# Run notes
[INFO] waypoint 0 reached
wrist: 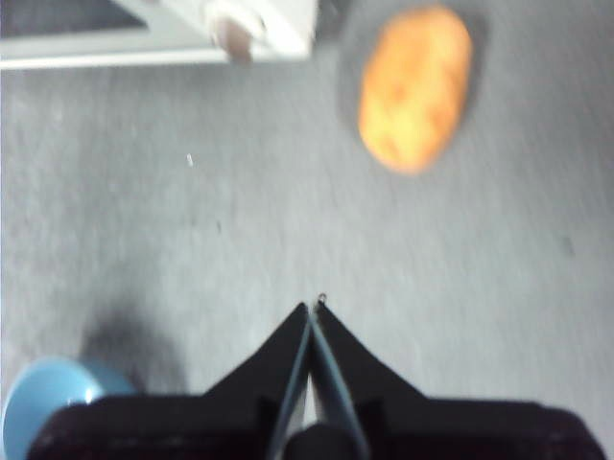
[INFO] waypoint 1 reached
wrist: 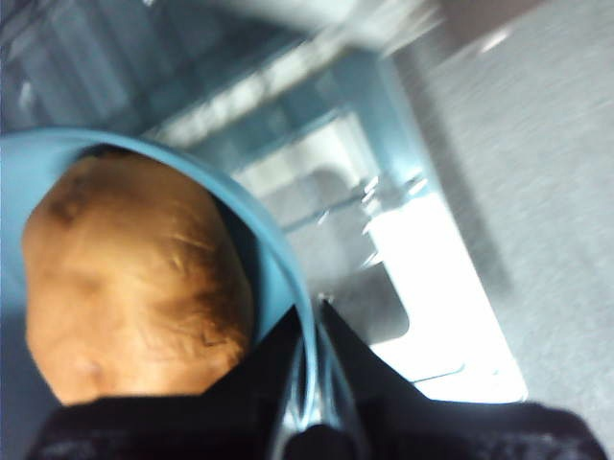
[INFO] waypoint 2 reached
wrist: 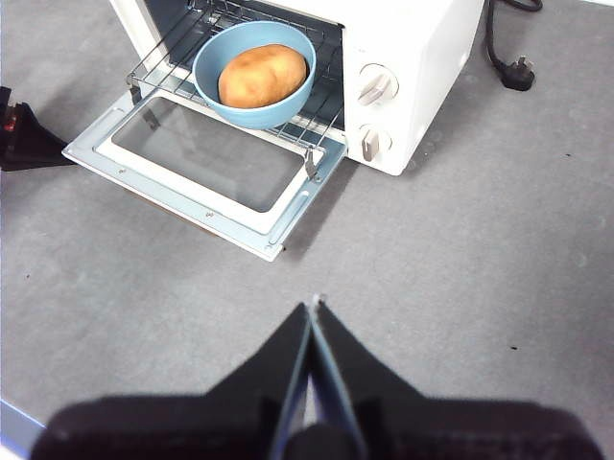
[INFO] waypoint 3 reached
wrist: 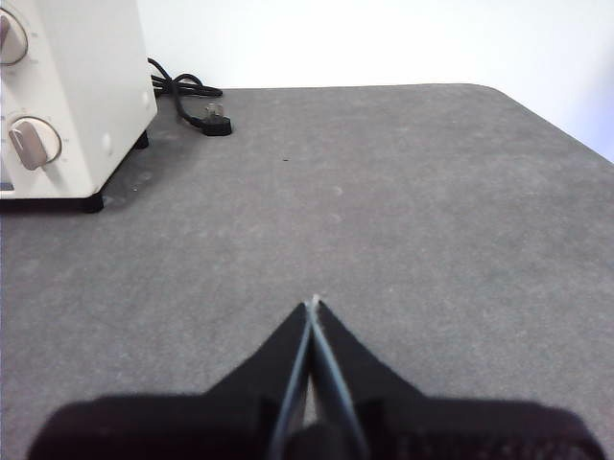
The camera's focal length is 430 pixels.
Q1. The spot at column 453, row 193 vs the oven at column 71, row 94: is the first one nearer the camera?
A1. No

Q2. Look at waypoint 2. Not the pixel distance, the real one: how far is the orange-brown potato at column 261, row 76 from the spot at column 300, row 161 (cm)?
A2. 14.6

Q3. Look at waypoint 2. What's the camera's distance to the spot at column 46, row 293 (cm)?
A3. 47.6

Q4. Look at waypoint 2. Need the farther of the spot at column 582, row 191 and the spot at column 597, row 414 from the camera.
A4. spot at column 582, row 191

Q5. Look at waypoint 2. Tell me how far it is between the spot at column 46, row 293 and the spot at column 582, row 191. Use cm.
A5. 60.8

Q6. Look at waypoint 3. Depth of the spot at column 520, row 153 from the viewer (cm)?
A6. 52.8

